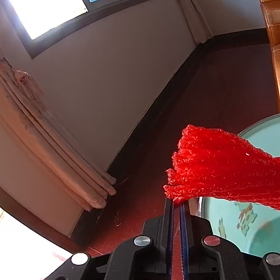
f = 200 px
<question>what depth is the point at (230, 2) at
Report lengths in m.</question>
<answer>1.843 metres from the camera.</answer>
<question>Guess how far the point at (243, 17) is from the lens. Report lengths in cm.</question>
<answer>The point at (243, 17) sits about 190.9 centimetres away.</answer>
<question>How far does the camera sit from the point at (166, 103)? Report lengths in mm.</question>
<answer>The point at (166, 103) sits about 1653 millimetres away.</answer>
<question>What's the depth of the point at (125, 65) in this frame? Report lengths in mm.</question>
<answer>Estimated at 1323 millimetres.</answer>
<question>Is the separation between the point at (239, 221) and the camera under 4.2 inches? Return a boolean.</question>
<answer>False</answer>
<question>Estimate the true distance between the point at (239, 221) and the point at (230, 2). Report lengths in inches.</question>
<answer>Approximately 102.4 inches.</answer>
